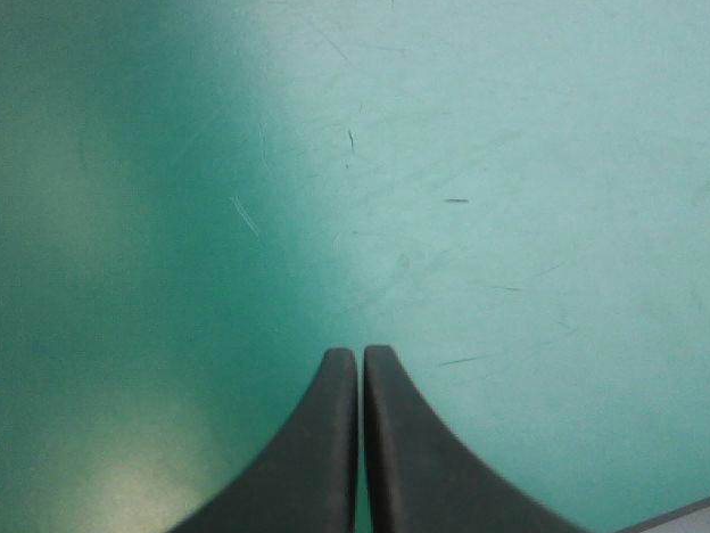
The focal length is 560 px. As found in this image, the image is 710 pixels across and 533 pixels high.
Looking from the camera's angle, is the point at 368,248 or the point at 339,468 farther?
the point at 368,248

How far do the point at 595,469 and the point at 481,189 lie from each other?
10.7cm

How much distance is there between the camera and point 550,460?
197 mm

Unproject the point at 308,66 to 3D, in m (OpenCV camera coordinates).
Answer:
(-0.020, -0.086, 0.239)

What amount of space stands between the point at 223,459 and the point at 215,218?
3.56 inches

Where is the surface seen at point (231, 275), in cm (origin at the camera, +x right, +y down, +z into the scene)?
(-4.8, 0.3, 21.8)

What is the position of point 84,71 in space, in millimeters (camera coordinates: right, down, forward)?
(-118, -86, 245)

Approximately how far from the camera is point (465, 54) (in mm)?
236

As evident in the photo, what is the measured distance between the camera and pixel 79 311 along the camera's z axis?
0.218 metres

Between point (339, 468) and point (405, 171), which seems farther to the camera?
point (405, 171)

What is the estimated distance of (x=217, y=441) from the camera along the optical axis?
0.204m

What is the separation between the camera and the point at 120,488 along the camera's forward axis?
20.2 cm

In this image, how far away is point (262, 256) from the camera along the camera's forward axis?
0.219 m

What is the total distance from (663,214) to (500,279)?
6.7 centimetres

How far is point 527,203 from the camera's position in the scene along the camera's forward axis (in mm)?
218

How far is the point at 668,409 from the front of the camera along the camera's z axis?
0.198 meters

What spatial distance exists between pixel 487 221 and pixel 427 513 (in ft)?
0.543

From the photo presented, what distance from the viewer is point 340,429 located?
0.279ft

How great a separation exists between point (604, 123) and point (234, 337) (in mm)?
168

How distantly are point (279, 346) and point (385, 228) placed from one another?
0.199 feet
